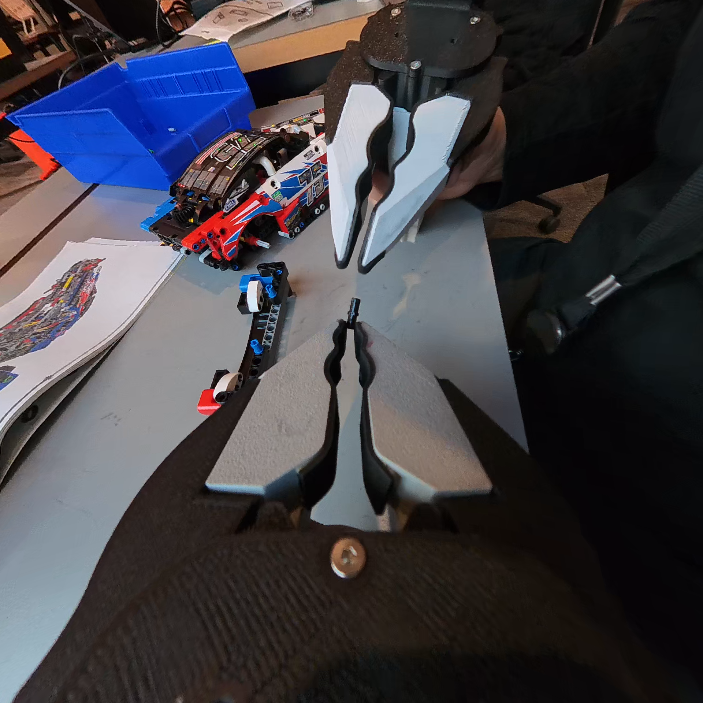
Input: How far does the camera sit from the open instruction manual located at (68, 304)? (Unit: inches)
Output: 12.2 in.
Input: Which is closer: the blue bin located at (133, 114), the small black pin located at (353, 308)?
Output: The small black pin.
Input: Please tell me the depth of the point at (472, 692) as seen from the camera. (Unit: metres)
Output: 0.037 m.
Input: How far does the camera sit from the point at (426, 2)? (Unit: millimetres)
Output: 163 mm.
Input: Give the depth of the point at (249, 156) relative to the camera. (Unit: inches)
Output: 10.2 in.
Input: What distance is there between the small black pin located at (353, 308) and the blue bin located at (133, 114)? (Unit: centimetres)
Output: 72.3 cm.
